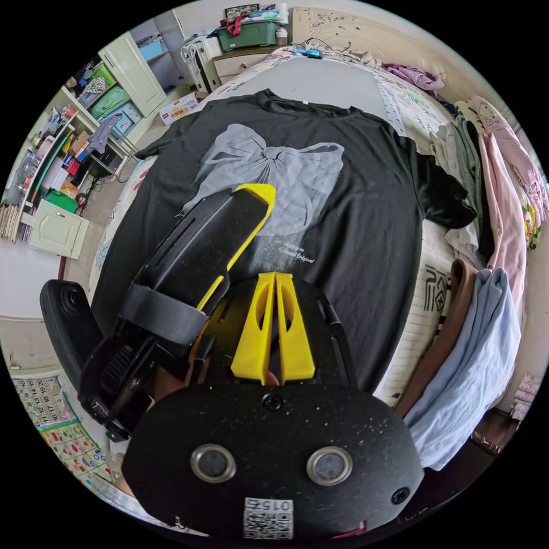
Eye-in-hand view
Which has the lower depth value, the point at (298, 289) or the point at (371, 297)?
point at (298, 289)

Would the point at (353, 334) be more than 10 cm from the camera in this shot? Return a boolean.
true

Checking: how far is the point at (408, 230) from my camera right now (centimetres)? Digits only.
19.7

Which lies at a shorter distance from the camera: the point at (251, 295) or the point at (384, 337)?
point at (251, 295)

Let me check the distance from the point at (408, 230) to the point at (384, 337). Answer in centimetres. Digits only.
17.5

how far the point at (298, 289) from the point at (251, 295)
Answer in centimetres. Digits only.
3.0

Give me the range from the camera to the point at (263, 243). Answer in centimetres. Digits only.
20.7

